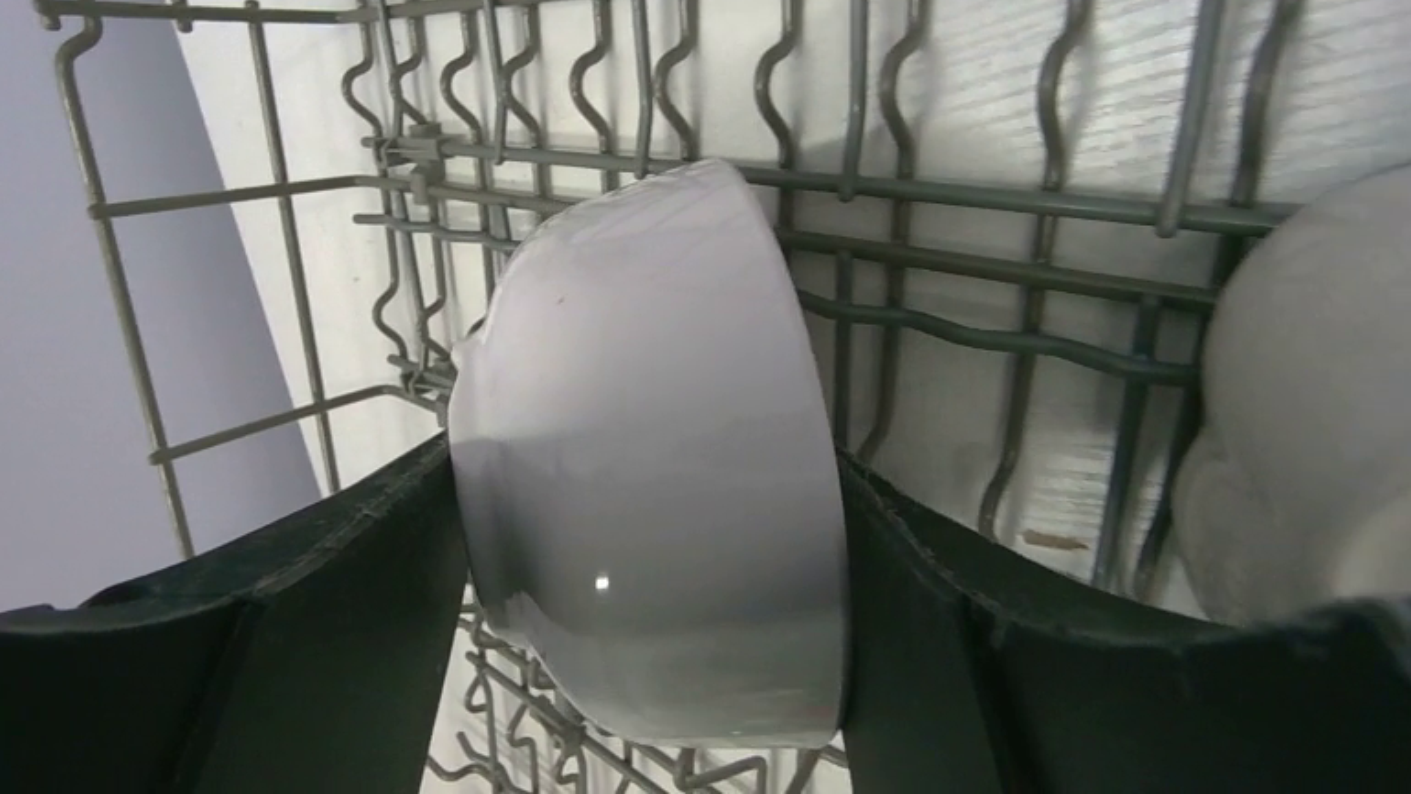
**So how far away from us is the dish rack in this picture?**
16.2 cm

**How far is the dish rack at pixel (x=911, y=208) away from the plain white bowl at pixel (x=640, y=444)?**
9.0 cm

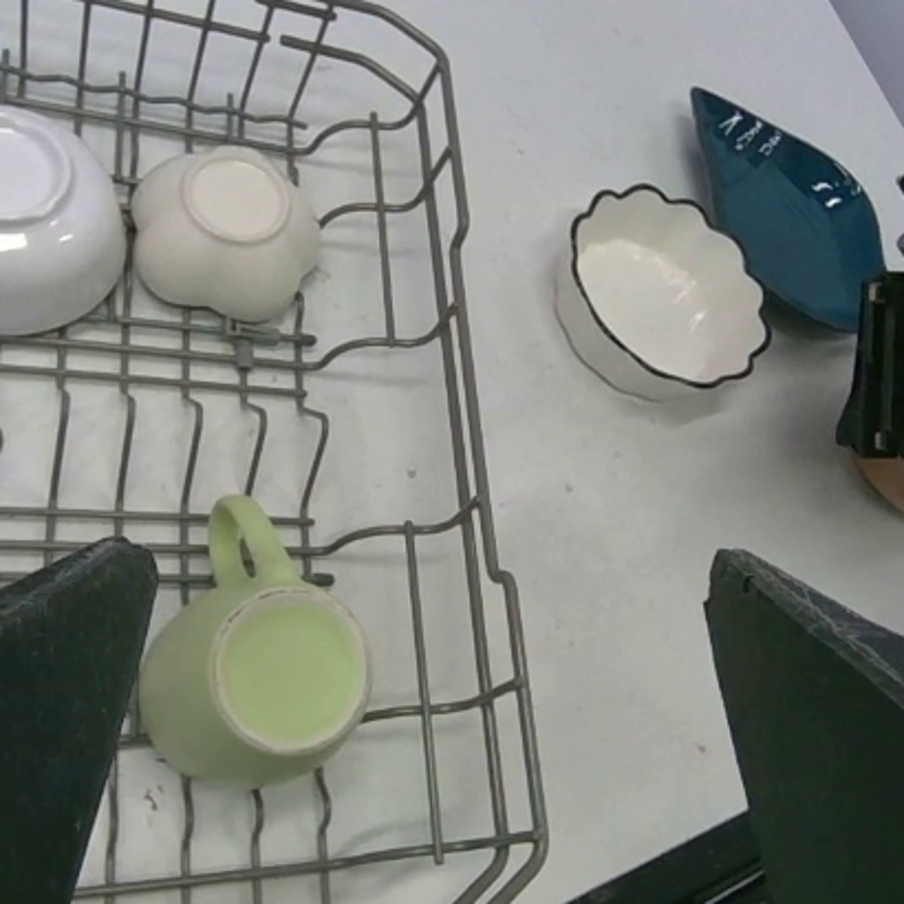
**So how far away from us is the dark blue dish in this picture?**
69.2 cm

**How far is the dark blue dish at pixel (x=790, y=203) away from the light green mug at pixel (x=259, y=669)?**
54.7 cm

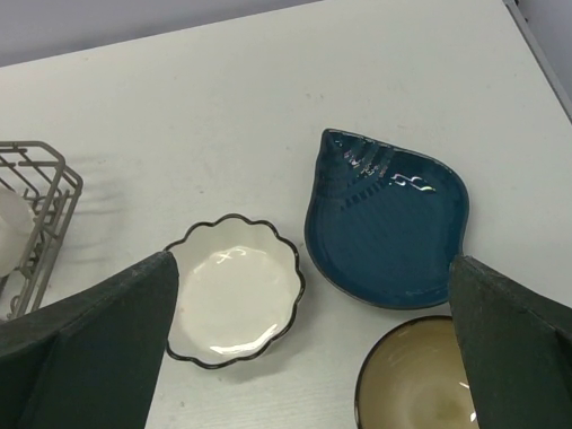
**So how far away from us is the blue dish at pixel (x=386, y=219) in this picture?**
47.8 cm

**How far is the small lobed pale dish at pixel (x=239, y=273) away from the blue dish at pixel (x=386, y=219)?**
15.2 cm

